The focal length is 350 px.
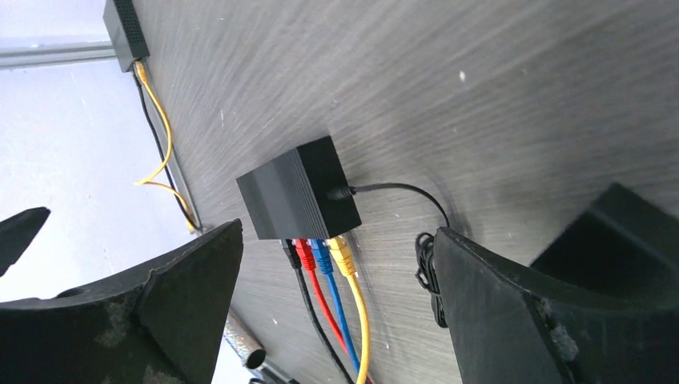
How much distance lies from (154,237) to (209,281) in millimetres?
737

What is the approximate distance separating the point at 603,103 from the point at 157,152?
0.836m

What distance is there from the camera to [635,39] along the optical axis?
0.101 metres

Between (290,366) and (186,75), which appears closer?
(186,75)

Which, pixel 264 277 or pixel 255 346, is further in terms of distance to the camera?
pixel 255 346

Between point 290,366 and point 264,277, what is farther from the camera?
point 290,366

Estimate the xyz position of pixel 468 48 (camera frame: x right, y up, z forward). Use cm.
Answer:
(5.2, 6.0, 14.2)

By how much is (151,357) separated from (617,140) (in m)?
0.150

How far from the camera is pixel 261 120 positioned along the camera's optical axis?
31.6 cm

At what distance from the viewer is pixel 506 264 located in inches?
3.84

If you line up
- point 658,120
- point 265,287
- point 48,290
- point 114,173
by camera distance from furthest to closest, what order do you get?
point 114,173 > point 48,290 > point 265,287 > point 658,120

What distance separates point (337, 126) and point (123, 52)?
56.4cm

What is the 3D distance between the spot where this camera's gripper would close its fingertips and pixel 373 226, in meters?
0.089

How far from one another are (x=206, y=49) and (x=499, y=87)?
324 mm

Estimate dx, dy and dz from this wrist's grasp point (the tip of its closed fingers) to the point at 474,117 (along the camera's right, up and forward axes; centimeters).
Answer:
(6.1, 5.0, 0.1)

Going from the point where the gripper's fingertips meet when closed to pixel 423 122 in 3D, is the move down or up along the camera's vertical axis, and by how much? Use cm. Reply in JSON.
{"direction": "up", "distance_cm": 5.2}

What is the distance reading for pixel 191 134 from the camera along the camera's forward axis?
1.703ft

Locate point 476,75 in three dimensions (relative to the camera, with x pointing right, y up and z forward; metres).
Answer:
(0.056, 0.049, 0.143)

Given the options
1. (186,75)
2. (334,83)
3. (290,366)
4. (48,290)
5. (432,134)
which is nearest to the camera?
(432,134)

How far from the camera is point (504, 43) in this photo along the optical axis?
13.0 centimetres

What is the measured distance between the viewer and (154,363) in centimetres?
8.3

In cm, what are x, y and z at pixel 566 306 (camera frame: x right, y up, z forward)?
(4.2, -2.1, 6.4)

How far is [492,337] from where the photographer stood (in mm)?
90

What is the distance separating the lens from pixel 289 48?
24.3 centimetres

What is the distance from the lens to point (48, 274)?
0.652 m

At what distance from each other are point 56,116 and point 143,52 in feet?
0.989

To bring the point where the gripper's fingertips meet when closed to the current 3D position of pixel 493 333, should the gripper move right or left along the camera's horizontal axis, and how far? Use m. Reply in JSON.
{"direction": "right", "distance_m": 0.043}
